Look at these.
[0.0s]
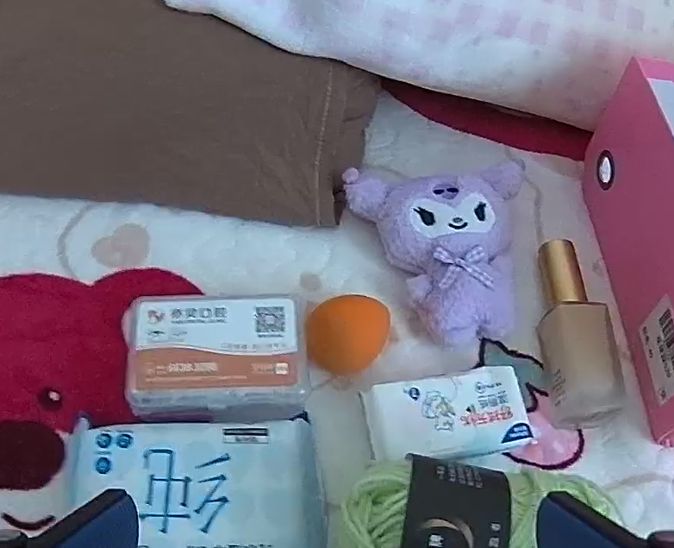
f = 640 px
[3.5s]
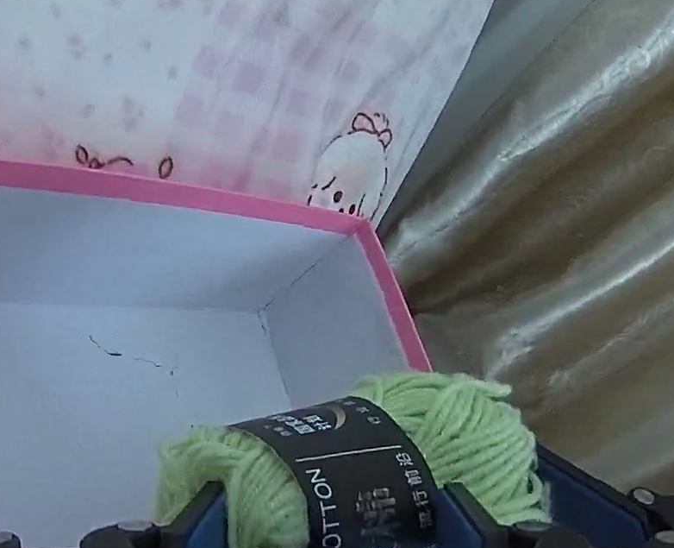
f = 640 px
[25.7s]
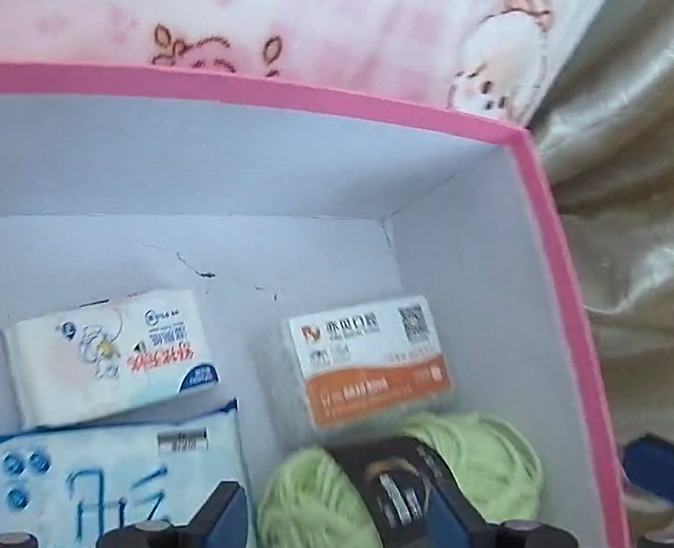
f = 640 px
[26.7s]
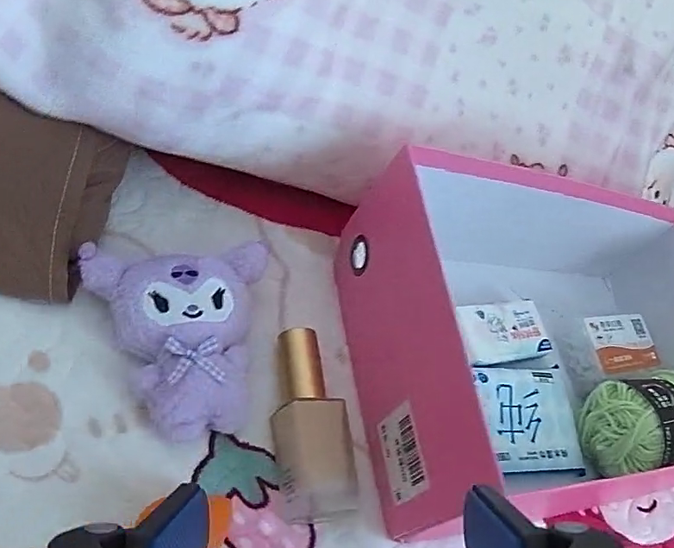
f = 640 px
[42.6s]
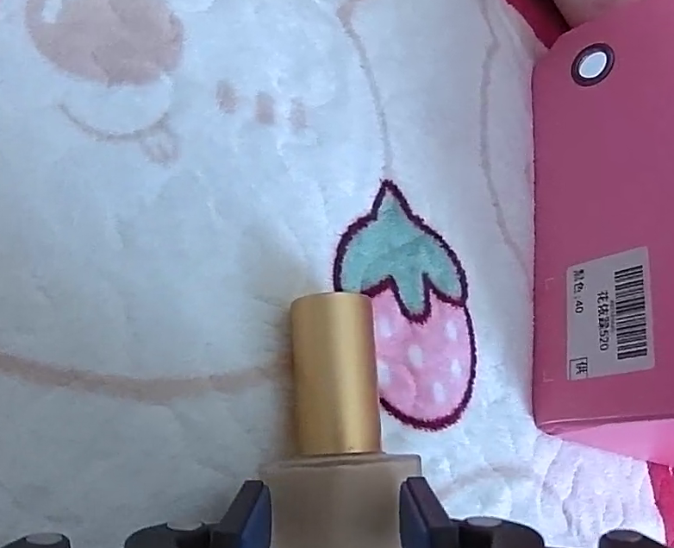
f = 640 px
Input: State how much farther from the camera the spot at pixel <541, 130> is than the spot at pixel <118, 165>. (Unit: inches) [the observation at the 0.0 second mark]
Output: About 3.2 in further away.
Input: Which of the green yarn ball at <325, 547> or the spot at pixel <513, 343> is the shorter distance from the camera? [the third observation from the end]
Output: The nearer one is the green yarn ball at <325, 547>.
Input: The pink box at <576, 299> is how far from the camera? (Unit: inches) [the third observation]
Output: Somewhere near 10.3 in.
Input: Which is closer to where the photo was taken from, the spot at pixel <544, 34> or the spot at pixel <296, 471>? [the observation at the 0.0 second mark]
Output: The spot at pixel <296, 471> is closer to the camera.
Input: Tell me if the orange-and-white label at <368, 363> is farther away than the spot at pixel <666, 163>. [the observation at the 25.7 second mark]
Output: Nope.
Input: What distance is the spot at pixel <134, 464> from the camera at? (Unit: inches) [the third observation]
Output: It's 8.9 in away.
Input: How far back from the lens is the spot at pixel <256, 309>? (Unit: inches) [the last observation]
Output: Somewhere near 7.0 in.
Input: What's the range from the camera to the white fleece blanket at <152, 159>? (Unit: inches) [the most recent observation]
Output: Somewhere near 6.6 in.
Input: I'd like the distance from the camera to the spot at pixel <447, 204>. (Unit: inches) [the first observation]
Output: Looks like 13.9 in.
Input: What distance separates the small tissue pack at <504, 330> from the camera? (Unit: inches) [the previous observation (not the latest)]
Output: Around 17.3 in.
